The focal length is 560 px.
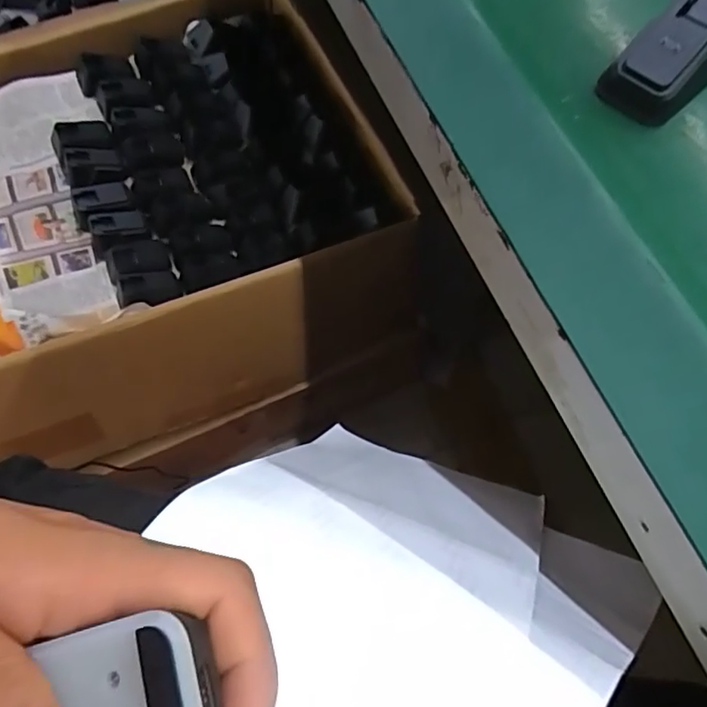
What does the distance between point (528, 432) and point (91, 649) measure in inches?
32.76

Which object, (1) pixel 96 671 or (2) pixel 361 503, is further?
(2) pixel 361 503

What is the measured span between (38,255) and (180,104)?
0.25 metres

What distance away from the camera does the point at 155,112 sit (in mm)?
668

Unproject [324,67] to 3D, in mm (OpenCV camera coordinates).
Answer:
(-36, -344, 643)

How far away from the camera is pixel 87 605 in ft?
0.45

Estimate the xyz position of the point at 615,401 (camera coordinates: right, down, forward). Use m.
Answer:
(0.108, 0.019, 0.235)

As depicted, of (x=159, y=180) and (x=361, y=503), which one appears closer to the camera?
(x=361, y=503)

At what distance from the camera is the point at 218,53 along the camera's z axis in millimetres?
657

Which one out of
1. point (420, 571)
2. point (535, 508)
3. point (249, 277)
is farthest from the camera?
point (249, 277)

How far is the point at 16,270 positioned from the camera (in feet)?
2.02

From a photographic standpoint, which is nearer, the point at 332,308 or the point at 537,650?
the point at 537,650

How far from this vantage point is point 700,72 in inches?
10.68

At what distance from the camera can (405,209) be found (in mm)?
653

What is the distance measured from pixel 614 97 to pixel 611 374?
0.495 feet

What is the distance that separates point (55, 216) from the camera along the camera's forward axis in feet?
2.12

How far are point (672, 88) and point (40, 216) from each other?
2.127 ft

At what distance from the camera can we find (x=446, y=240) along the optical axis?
627 mm

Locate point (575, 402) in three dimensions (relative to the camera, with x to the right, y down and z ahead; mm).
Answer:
(103, 22, 264)

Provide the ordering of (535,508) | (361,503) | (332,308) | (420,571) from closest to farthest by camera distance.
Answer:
1. (420,571)
2. (361,503)
3. (535,508)
4. (332,308)

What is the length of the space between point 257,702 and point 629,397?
17.7 centimetres

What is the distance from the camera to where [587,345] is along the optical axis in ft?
0.79

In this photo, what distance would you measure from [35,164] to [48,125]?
0.182 ft
